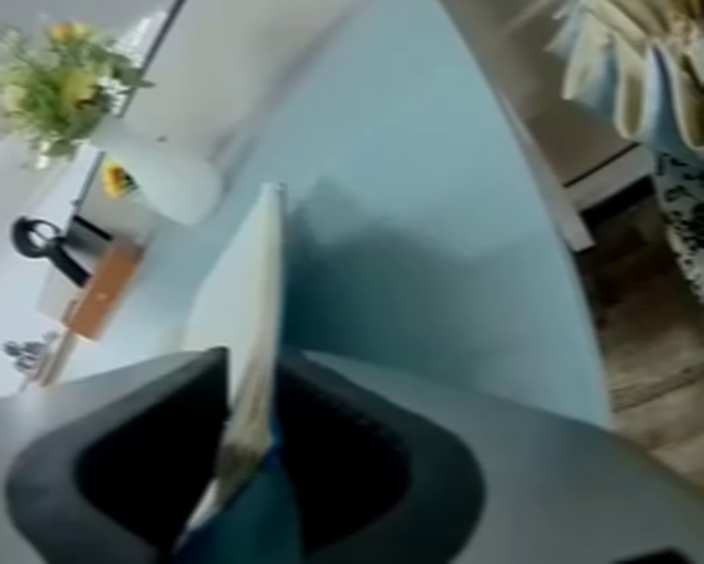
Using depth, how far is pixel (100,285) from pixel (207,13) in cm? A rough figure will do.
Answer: ~65 cm
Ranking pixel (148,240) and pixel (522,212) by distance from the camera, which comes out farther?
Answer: Pixel (148,240) is the more distant one.
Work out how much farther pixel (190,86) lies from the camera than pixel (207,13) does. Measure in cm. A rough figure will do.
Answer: Roughly 13 cm.
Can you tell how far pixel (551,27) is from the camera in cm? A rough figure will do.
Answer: I'd estimate 49 cm.
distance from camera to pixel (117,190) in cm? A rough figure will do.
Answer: I'd say 56 cm.
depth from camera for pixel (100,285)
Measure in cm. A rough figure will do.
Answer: Roughly 71 cm from the viewpoint.
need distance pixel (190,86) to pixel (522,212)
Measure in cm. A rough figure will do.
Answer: About 70 cm.
